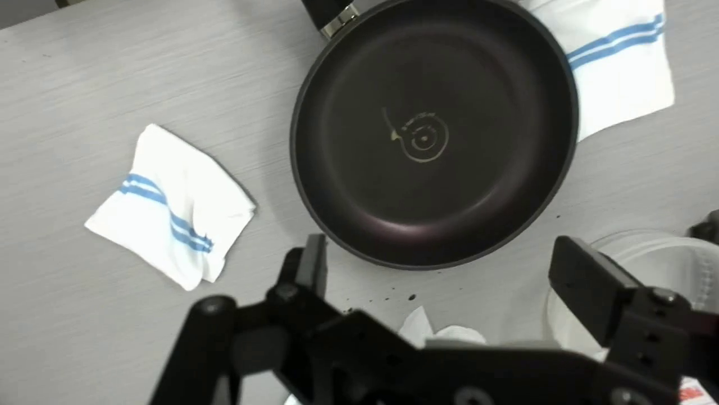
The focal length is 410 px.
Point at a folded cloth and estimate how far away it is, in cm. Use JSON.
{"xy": [180, 208], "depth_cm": 46.3}
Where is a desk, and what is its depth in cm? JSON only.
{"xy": [83, 315], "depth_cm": 56.3}
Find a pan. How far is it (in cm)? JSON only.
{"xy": [437, 185], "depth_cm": 49.9}
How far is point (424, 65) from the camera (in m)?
0.45
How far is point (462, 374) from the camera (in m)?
0.08
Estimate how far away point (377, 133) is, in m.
0.48
